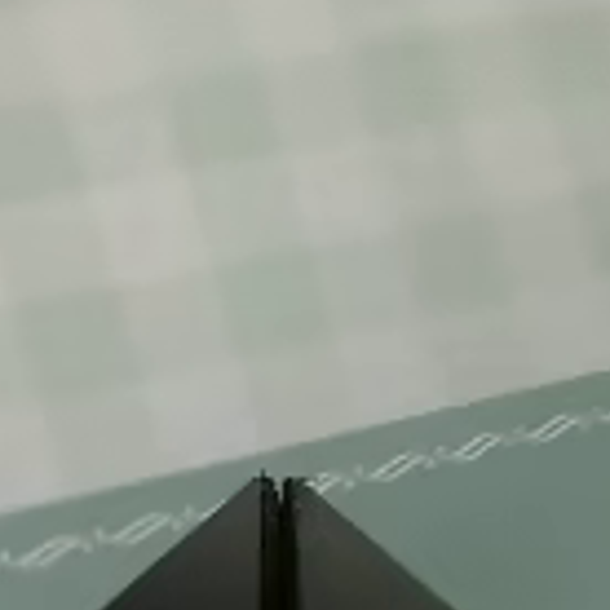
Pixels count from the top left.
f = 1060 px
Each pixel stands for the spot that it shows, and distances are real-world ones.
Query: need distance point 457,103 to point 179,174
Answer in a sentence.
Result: Measured point to point, point 457,103 and point 179,174 are 12.0 cm apart.
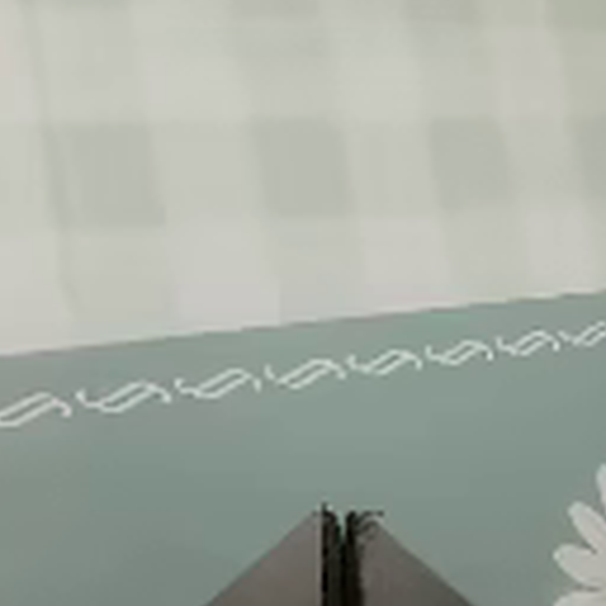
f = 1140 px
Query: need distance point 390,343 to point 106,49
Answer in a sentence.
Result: Measured point to point, point 390,343 and point 106,49 are 14.9 cm apart.
